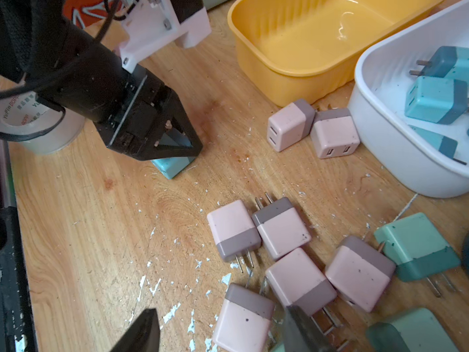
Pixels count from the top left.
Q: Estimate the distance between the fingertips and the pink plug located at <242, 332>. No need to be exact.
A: roughly 4 in
